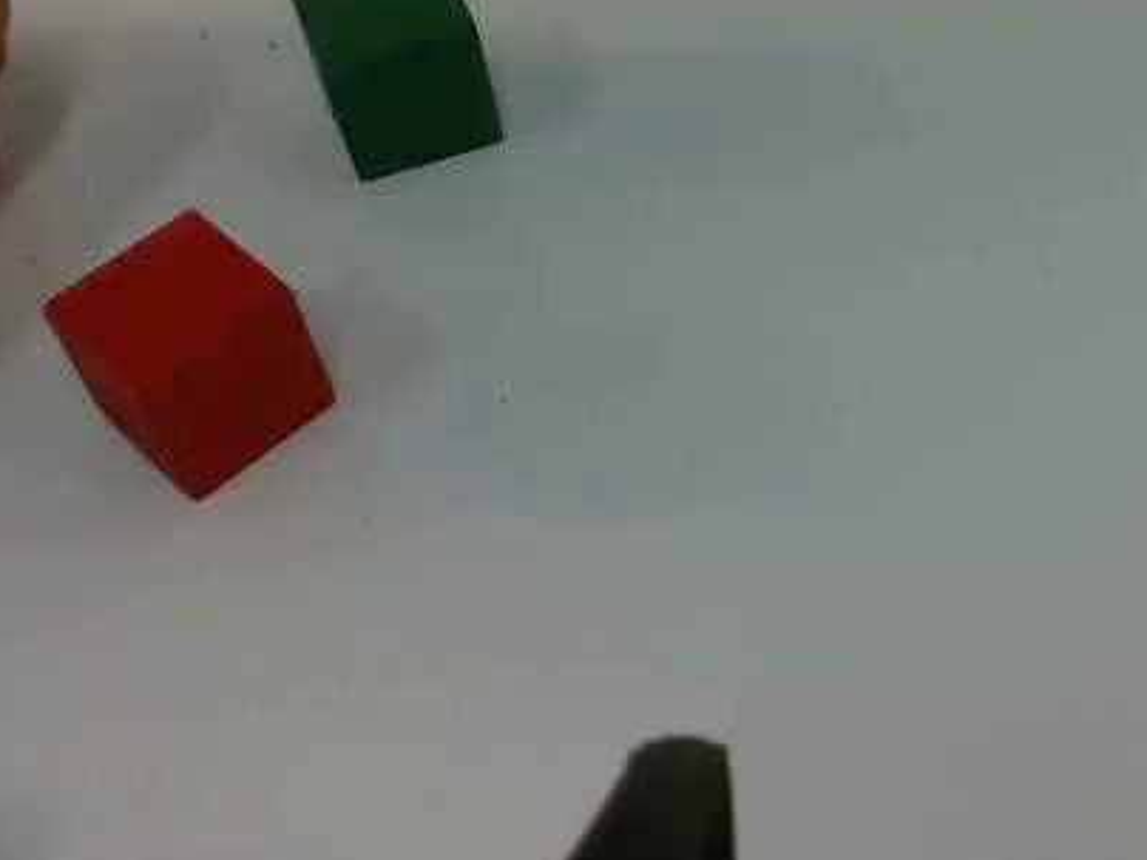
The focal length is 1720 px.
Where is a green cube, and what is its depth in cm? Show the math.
Position in the image: (390, 29)
Edge pixels: (323, 84), (474, 33)
Apparent span = √((474 − 323)² + (84 − 33)²) = 159 px
True span ≈ 4.9 cm
Distance = focal length × true span / apparent span = 1720 × 4.9 / 159 = 53.0 cm
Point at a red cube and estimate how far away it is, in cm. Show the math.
Position in the image: (188, 342)
Edge pixels: (123, 250), (269, 449)
Apparent span = √((269 − 123)² + (449 − 250)²) = 247 px
True span ≈ 6.8 cm
Distance = focal length × true span / apparent span = 1720 × 6.8 / 247 = 47.4 cm
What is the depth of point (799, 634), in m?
0.456
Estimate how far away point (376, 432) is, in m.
0.505
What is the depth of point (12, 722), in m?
0.449
